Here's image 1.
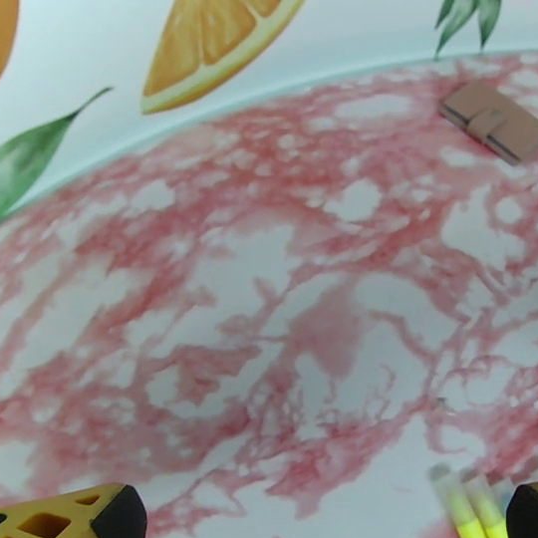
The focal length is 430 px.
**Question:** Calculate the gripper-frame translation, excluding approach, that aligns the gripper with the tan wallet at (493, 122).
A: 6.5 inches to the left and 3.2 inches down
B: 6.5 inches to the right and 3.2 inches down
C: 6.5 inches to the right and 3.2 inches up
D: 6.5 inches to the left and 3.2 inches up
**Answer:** C

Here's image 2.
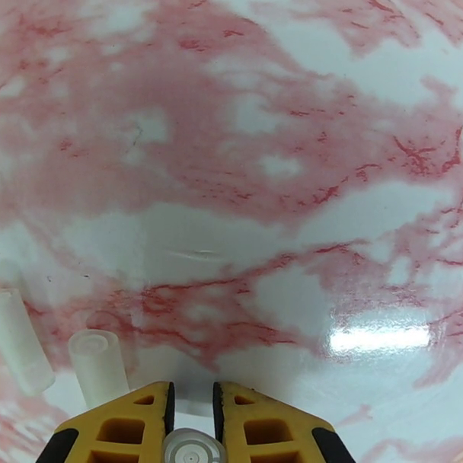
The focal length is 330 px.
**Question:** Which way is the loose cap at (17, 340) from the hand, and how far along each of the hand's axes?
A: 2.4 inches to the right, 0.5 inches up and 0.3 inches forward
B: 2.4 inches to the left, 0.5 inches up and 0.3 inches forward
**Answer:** B

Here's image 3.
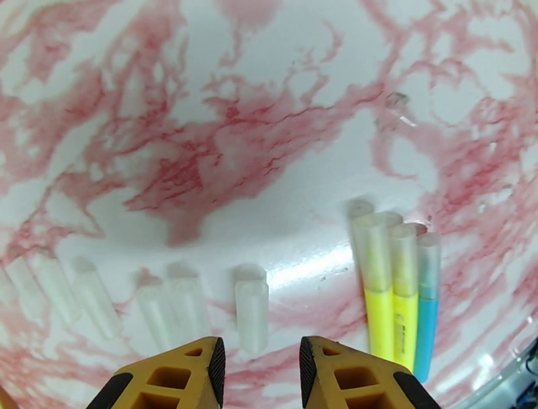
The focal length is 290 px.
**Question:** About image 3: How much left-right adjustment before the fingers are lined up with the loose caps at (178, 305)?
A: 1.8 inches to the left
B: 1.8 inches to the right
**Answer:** A

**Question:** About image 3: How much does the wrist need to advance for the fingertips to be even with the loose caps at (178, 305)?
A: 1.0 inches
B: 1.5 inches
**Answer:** B

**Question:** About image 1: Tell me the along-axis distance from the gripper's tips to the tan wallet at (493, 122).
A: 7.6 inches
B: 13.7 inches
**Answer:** B

